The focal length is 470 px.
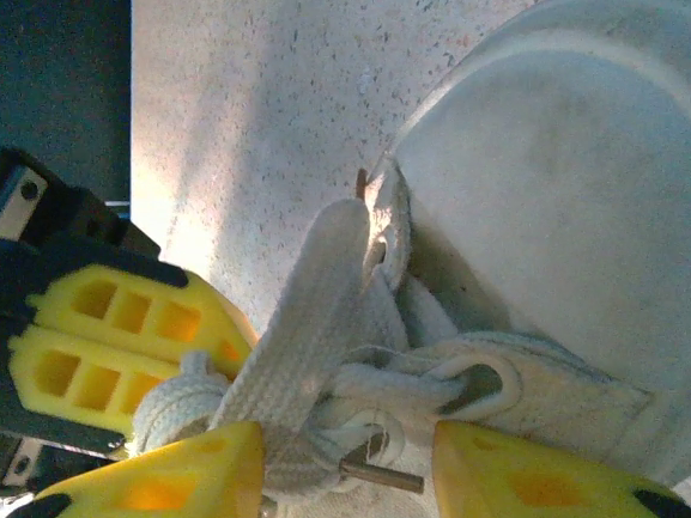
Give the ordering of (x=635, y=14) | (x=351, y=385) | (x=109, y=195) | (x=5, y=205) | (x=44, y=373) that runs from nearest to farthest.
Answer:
(x=635, y=14), (x=351, y=385), (x=44, y=373), (x=5, y=205), (x=109, y=195)

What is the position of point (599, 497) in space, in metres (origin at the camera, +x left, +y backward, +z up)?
(-0.034, -0.061, -0.032)

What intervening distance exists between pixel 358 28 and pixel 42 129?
21.37 inches

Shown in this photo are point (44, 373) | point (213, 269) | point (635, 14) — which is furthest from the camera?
point (213, 269)

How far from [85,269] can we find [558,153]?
117 mm

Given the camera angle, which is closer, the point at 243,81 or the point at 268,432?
the point at 268,432

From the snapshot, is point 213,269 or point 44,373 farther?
point 213,269

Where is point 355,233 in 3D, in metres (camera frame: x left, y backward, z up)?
(-0.002, -0.095, 0.005)

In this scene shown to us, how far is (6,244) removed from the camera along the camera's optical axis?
0.125 meters

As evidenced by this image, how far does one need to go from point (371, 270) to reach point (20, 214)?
11.5 centimetres

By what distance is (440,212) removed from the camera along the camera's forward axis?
0.090m

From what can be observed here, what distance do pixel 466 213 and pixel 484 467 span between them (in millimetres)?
42

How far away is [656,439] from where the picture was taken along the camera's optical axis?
7.0cm

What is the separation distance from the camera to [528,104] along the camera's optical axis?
7.3 centimetres

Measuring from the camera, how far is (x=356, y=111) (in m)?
0.193

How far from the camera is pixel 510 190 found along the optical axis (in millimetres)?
76

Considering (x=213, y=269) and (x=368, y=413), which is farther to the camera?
(x=213, y=269)

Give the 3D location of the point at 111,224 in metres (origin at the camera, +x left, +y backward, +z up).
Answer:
(0.086, -0.171, 0.013)

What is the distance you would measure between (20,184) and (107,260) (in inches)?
1.76

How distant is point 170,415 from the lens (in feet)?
0.342

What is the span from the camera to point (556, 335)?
0.072 meters

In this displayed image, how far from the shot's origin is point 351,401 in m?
0.093

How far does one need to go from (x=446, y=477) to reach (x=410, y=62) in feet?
0.447
